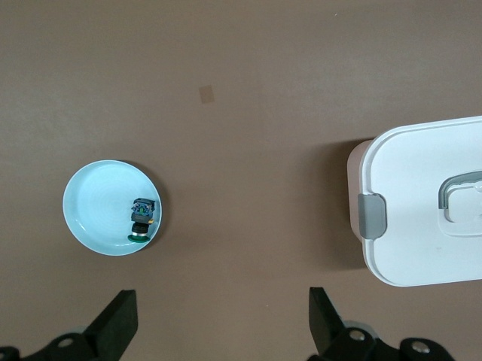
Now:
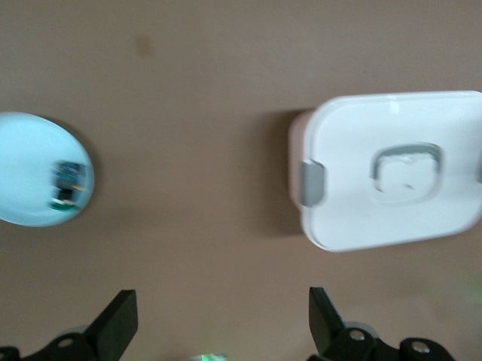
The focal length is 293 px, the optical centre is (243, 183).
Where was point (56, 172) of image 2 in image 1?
[134, 209]
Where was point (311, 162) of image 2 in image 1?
[369, 194]
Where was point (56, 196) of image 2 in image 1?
[134, 229]
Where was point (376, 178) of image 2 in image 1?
[445, 208]
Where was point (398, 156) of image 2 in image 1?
[470, 183]
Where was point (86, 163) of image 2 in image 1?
[158, 199]
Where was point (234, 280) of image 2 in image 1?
[296, 313]
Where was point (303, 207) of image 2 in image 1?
[363, 240]
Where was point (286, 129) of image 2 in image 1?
[343, 160]
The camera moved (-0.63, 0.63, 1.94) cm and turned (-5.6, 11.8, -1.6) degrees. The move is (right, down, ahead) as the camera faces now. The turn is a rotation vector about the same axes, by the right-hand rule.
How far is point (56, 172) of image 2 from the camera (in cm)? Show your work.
Match in image 1: (134, 209)
Lens distortion: small
Corrected for the turn = (134, 209) rotated by (5.6, -11.8, 1.6) degrees = (59, 177)
Parallax in y = 177 - 172 = 5 px, too small to triangulate
Depth ≈ 46.8 cm
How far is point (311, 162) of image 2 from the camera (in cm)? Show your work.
Match in image 1: (369, 194)
Lens distortion: small
Corrected for the turn = (369, 194) rotated by (5.6, -11.8, 1.6) degrees = (303, 168)
Parallax in x = 303 - 311 = -8 px, too small to triangulate
Depth ≈ 41.4 cm
